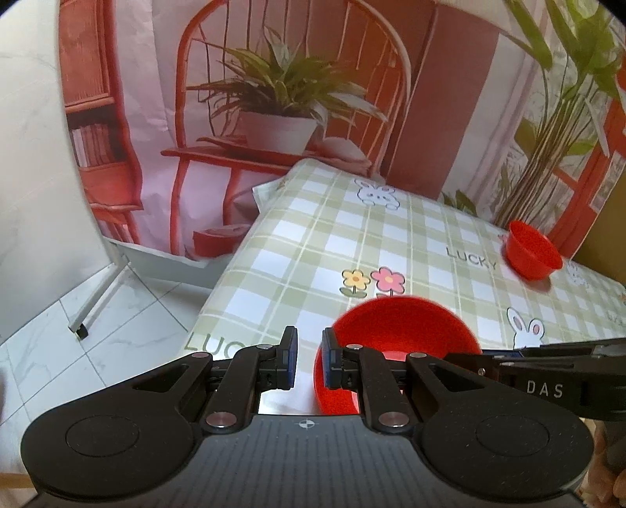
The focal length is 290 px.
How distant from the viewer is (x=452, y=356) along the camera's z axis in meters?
0.181

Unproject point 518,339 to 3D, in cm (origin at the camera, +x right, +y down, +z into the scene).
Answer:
(26.2, 9.6, 28.9)

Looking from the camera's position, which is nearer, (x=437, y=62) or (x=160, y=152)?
(x=437, y=62)

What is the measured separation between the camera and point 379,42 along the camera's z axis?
352mm

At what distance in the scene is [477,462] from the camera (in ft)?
0.129

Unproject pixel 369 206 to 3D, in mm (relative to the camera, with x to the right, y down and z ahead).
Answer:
(95, -88, 445)

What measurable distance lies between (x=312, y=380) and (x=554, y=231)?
63.7 centimetres

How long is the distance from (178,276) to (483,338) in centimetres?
77.5

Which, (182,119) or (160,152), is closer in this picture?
(182,119)

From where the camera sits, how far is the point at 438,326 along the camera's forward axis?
19.8 centimetres

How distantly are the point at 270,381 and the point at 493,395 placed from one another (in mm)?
74

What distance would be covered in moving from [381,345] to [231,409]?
17.4 cm

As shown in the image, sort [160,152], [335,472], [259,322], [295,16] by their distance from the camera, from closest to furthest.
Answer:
[335,472]
[259,322]
[295,16]
[160,152]

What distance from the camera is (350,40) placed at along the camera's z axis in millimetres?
359

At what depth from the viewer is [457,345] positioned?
0.188 meters

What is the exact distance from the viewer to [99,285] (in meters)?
0.781

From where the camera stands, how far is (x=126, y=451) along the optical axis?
4.1 centimetres

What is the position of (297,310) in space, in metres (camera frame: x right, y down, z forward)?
(-0.011, 0.046, 0.281)

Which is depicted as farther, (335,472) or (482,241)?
(482,241)

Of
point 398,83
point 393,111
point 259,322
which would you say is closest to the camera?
point 259,322

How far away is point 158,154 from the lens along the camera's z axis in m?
0.561

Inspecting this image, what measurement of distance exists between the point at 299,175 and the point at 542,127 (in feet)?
1.555

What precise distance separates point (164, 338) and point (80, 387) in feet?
1.089
